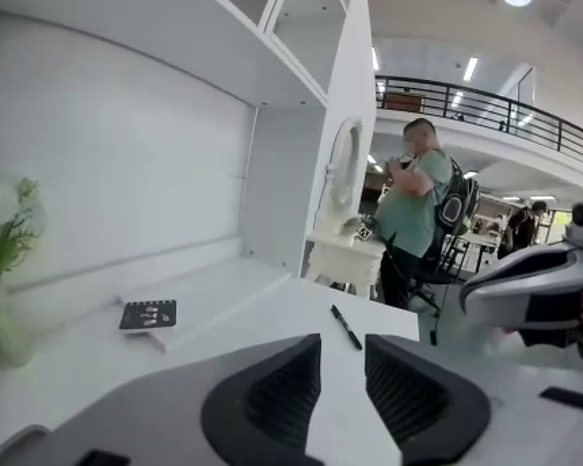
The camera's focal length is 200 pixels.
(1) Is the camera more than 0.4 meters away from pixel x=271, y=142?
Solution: yep
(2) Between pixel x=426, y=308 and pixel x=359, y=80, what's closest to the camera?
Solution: pixel x=359, y=80
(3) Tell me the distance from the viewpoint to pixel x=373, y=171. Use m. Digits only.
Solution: 5.37
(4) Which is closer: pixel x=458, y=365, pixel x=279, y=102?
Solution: pixel x=458, y=365
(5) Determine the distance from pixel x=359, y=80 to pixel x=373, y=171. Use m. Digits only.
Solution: 4.47
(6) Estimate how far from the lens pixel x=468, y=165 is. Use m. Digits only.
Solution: 3.76
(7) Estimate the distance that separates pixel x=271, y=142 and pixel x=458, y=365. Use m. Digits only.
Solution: 0.66
